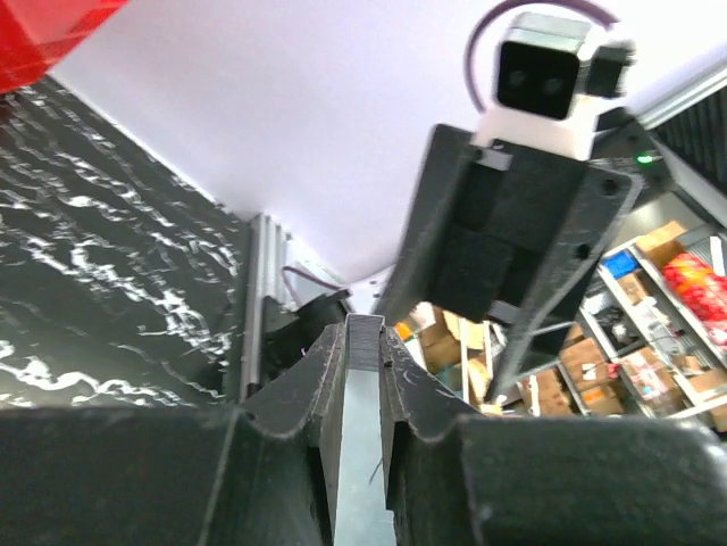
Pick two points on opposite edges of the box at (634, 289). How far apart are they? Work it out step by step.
Actual size ≈ 22.6 cm
Endpoints: (626, 276), (641, 300)
Size in the image = √((641 − 626)² + (300 − 276)²) = 28 px
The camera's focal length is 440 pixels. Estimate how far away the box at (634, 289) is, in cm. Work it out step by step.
Depth = focal length × actual size / size in the image = 440 × 22.6 / 28 = 355.1 cm
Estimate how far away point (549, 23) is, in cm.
20.9
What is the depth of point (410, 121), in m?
0.759
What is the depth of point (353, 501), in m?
0.639
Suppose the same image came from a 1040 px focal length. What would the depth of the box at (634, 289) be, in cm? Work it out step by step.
Depth = focal length × actual size / size in the image = 1040 × 22.6 / 28 = 839.4 cm
